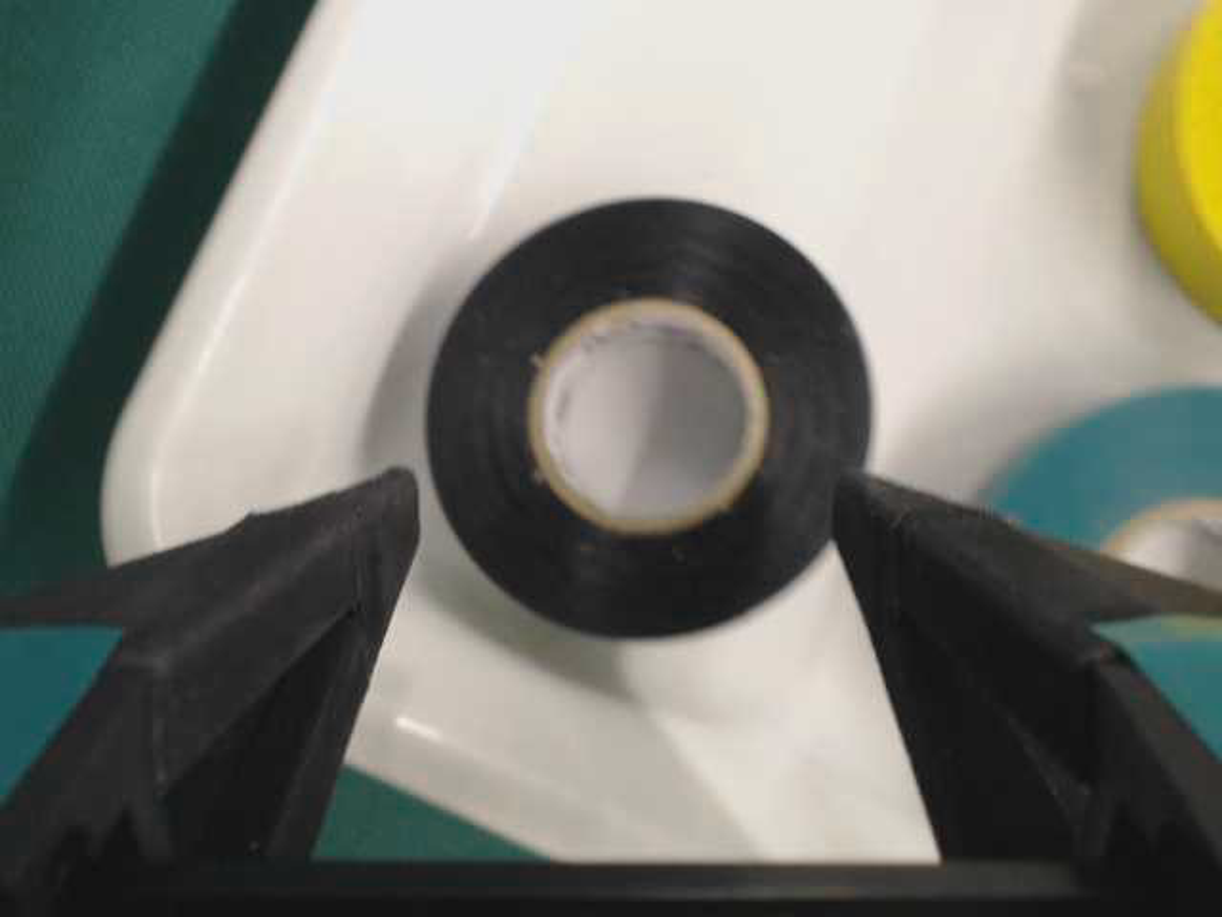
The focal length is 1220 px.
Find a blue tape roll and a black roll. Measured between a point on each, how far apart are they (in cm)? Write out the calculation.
Blue tape roll: at (1142, 453), depth ≈ 18.0 cm
Black roll: at (592, 577), depth ≈ 18.7 cm
Difference in the image plane ≈ 8.4 cm
Depth difference = 18.7 − 18.0 = 0.7 cm
Straight-line distance = √(difference in the image plane² + depth difference²) = √(8.4² + 0.7²) = 8.4 cm
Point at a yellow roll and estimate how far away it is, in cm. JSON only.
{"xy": [1180, 123], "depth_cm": 18.8}
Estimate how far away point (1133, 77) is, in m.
0.203
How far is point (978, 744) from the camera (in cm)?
13.0
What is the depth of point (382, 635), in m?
0.155
